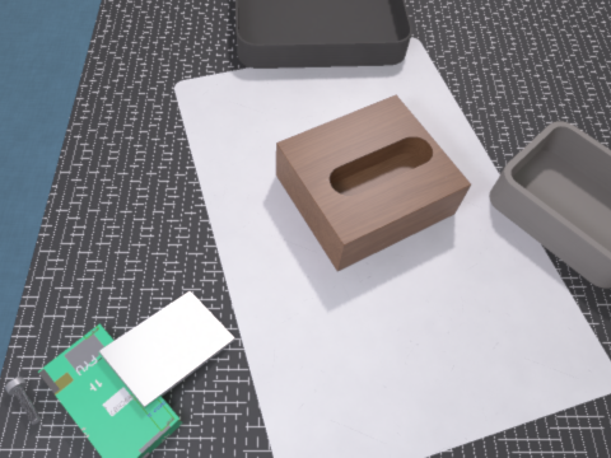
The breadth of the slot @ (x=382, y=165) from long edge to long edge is 1.4 inches.
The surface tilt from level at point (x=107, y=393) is 0 deg.
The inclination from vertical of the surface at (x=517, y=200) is 1 deg.
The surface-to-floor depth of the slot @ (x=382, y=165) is 1.1 inches.
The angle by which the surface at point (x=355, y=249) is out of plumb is 0 deg.
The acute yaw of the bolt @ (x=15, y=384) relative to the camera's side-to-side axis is 50 deg.
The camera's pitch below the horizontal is 60 deg.
